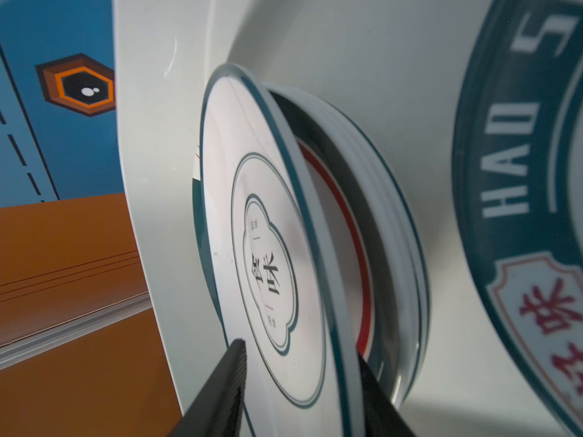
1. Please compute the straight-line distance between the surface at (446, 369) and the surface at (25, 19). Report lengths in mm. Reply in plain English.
distance from the surface at (446, 369) to the surface at (25, 19) is roughly 263 mm
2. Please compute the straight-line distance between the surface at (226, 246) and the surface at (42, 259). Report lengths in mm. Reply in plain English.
distance from the surface at (226, 246) to the surface at (42, 259) is roughly 313 mm
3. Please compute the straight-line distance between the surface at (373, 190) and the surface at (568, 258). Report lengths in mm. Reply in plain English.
distance from the surface at (373, 190) to the surface at (568, 258) is roughly 55 mm
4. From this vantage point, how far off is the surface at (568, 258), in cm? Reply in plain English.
The surface at (568, 258) has a depth from the camera of 6.9 cm.
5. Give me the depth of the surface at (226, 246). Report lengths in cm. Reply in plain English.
The surface at (226, 246) is at a depth of 18.7 cm.
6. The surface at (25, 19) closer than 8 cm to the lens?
no
